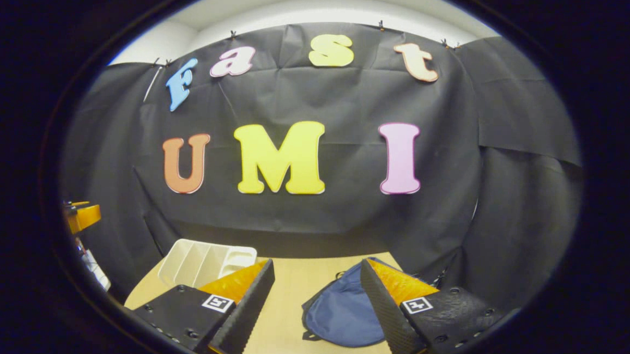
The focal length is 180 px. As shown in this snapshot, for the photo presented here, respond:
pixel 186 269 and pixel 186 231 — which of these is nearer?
pixel 186 269

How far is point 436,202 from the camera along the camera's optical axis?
63.0 cm

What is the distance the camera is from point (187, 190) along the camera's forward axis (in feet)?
2.245

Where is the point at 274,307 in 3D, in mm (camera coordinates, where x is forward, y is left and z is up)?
(437, 138, -488)

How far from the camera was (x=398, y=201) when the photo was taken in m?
0.641

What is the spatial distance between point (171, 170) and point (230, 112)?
0.437 metres

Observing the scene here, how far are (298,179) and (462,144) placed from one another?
0.749m

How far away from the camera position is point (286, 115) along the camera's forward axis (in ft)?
2.129

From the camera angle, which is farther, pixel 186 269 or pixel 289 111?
pixel 289 111

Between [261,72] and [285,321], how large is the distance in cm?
106.5

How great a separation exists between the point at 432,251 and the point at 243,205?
0.877 metres

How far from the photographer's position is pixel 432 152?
612mm

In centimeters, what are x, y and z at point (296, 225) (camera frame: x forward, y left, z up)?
(67.2, 7.3, -21.0)

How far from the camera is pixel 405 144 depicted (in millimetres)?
618

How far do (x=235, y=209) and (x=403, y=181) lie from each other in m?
0.685

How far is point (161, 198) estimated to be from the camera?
2.275ft

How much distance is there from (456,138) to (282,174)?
2.524ft

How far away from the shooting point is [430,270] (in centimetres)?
62.1

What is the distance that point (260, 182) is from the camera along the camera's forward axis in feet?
2.223

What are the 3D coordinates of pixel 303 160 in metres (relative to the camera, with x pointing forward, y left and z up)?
(0.656, 0.040, 0.071)
